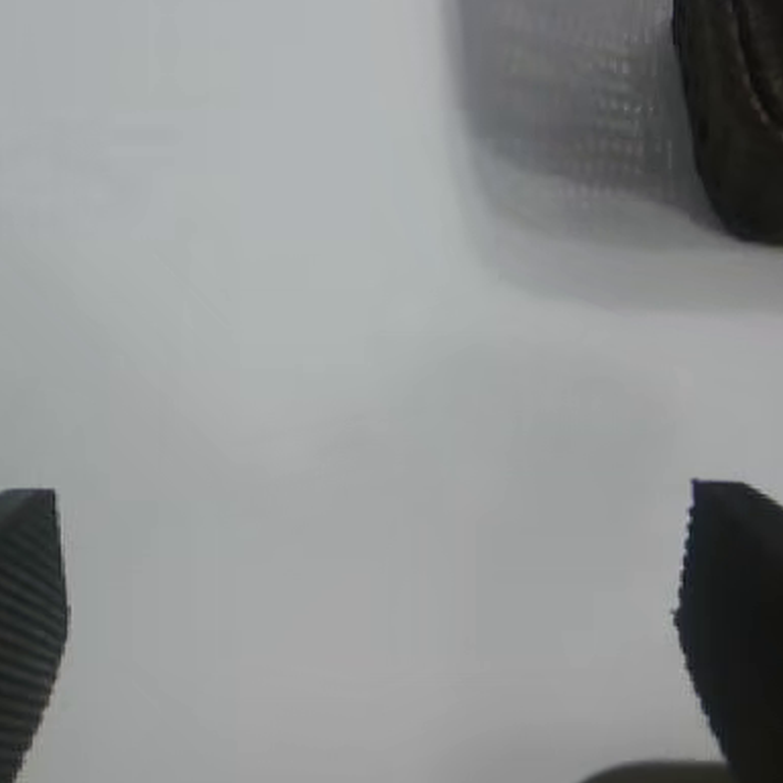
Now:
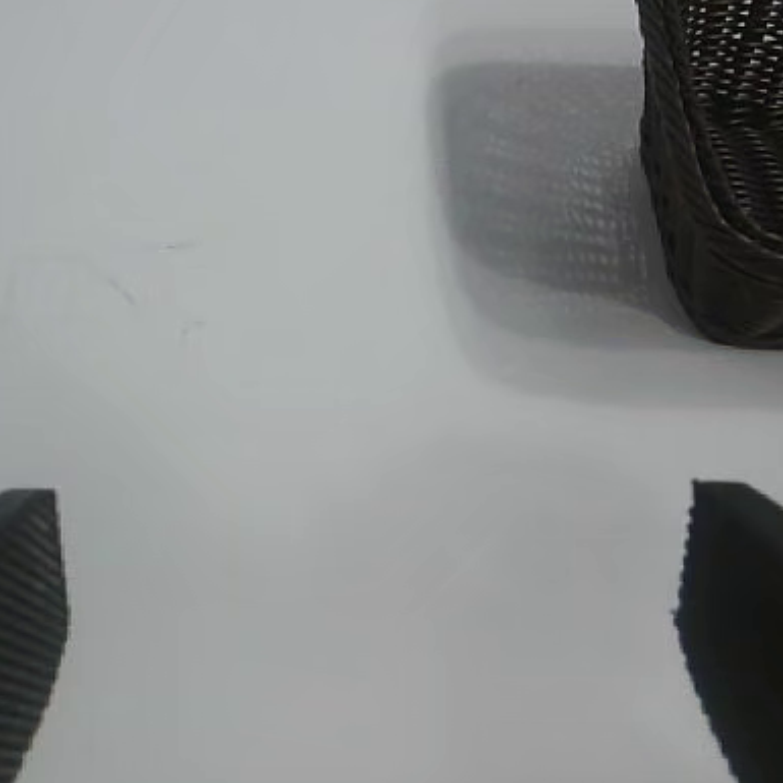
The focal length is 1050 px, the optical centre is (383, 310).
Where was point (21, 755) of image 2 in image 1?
on the gripper
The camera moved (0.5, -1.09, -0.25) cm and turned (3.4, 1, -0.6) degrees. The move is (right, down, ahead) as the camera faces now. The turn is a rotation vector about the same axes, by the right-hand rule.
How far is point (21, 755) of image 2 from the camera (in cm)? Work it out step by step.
Match in image 1: it moves with the camera, so can't triangulate
Depth by eye ~ 11.0 cm
